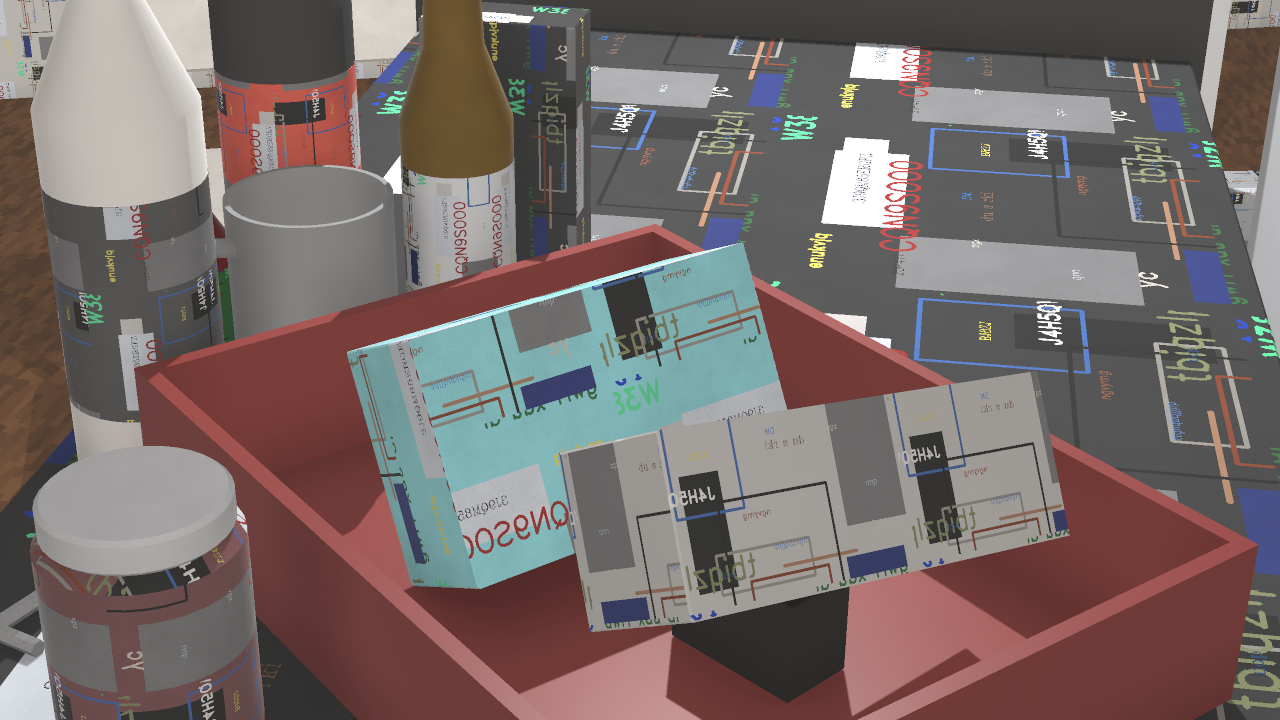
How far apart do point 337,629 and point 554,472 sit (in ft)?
0.389

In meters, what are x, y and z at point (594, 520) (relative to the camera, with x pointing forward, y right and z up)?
(0.722, -0.017, -0.059)

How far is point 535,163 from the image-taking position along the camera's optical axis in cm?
107.4

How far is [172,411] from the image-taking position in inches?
34.51

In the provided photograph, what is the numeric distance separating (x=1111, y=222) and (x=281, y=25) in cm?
55.6

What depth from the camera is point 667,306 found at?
2.889 feet

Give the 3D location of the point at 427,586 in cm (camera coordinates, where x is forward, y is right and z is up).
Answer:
(86.2, -9.3, -10.0)

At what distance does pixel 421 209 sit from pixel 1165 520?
423 millimetres

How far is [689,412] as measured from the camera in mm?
882

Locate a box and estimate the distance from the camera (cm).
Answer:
(547,395), 84.4 cm

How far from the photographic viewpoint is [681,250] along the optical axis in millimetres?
1036

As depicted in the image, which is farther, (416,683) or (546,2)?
(546,2)

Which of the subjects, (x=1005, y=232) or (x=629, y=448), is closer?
(x=629, y=448)

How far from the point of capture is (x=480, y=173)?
1.014 metres

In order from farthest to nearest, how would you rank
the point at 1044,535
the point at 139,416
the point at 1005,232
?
the point at 1005,232, the point at 139,416, the point at 1044,535

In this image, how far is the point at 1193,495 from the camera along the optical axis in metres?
0.958

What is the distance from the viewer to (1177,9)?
5.088 ft

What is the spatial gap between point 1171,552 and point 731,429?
21.8cm
